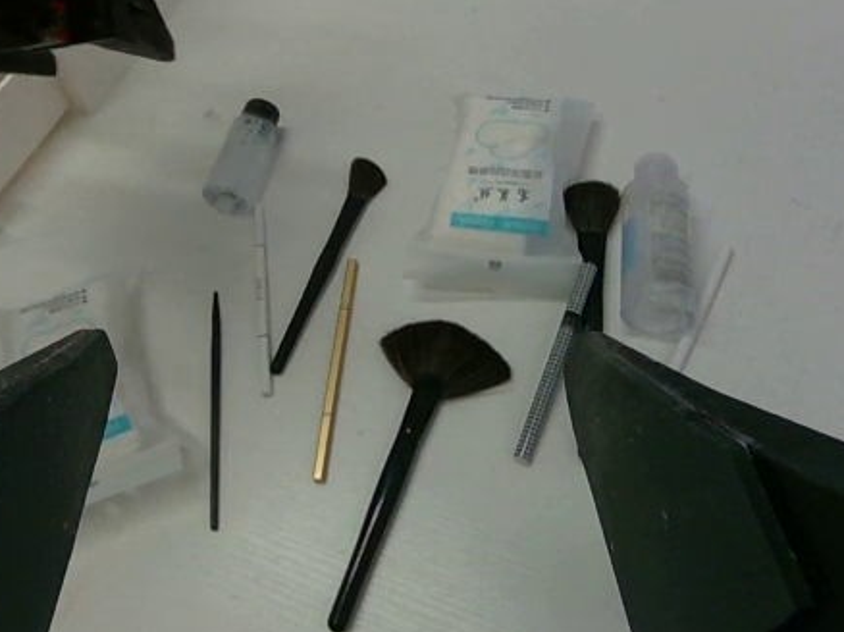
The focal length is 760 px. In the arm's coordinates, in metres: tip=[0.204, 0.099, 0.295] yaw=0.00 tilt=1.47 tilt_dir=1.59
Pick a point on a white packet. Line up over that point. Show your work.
White packet: pixel (500, 184)
Spot straight below the gripper: (438, 605)
Error right in the image: about 0.060 m
Error up in the image: about 0.239 m
Image right, in the arm's axes = (cos(yaw), sin(yaw)) = (cos(0.00), sin(0.00)) = (1.000, 0.000)
Image up, in the arm's axes = (-sin(yaw), cos(yaw)) = (0.000, 1.000)
Move = error right * image right + error up * image up = 0.060 * (1.000, 0.000) + 0.239 * (0.000, 1.000) = (0.060, 0.239) m
Goal = tip + move = (0.204, 0.099) + (0.060, 0.239) = (0.264, 0.338) m
Length of the move = sqrt(0.060^2 + 0.239^2) = 0.246 m
Lined up to begin with (within 0.02 m)? 0.246 >= 0.02, so no
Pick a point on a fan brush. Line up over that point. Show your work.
Fan brush: pixel (422, 403)
Spot straight below the gripper: (438, 605)
Error right in the image: about 0.000 m
Error up in the image: about 0.107 m
Image right, in the arm's axes = (cos(yaw), sin(yaw)) = (cos(0.00), sin(0.00)) = (1.000, 0.000)
Image up, in the arm's axes = (-sin(yaw), cos(yaw)) = (0.000, 1.000)
Move = error right * image right + error up * image up = 0.000 * (1.000, 0.000) + 0.107 * (0.000, 1.000) = (0.000, 0.107) m
Goal = tip + move = (0.204, 0.099) + (0.000, 0.107) = (0.204, 0.206) m
Length of the move = sqrt(0.000^2 + 0.107^2) = 0.107 m
Lined up to begin with (within 0.02 m)? 0.107 >= 0.02, so no
